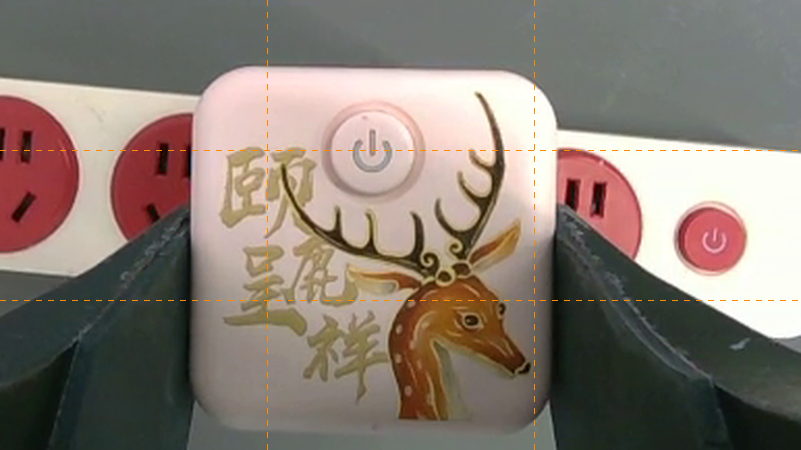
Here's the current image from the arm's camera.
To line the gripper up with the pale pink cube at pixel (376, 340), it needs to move 0.1 cm right.
